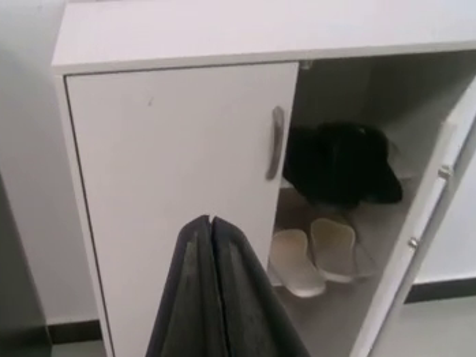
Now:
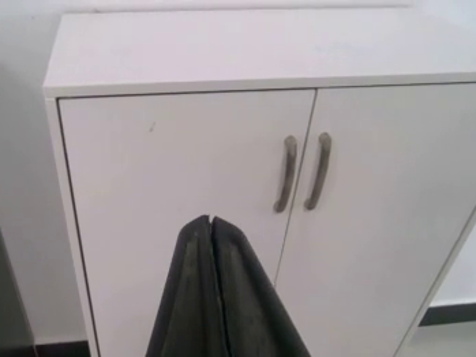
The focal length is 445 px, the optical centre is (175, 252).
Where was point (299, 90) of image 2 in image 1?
[282, 63]
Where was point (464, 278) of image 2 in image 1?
[455, 253]
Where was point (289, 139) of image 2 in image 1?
[276, 110]
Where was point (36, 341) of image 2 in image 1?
[48, 321]
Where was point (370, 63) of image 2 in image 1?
[349, 38]
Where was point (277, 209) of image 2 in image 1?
[268, 176]
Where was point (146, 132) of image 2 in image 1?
[145, 106]
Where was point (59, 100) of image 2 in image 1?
[66, 77]
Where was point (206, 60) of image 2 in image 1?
[198, 40]
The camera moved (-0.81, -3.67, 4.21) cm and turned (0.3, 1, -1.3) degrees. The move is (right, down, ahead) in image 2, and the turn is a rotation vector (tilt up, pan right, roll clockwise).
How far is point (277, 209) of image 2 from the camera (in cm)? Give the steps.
Match in image 1: (268, 176)
Lens distortion: small
Corrected for the turn = (268, 176) rotated by (-0.3, -1, 1.3) degrees = (262, 181)
Parallax in y = 181 - 209 = -28 px
Pixels from centre = 181 - 252 = -71 px
Depth = (focal length × move down - pixels from centre × move ahead) / parallax = (445 × (-3.67) - (-71) × 4.21) / (-28) = (-1633.15 - (-298.91)) / (-28) = -1334.24 / (-28) = 47.7 cm
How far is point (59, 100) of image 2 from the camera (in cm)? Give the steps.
Match in image 1: (66, 77)
Lens distortion: small
Corrected for the turn = (66, 77) rotated by (-0.3, -1, 1.3) degrees = (62, 76)
Parallax in y = 76 - 100 = -24 px
Pixels from centre = 76 - 252 = -176 px
Depth = (focal length × move down - pixels from centre × move ahead) / parallax = (445 × (-3.67) - (-176) × 4.21) / (-24) = (-1633.15 - (-740.96)) / (-24) = -892.19 / (-24) = 37.2 cm
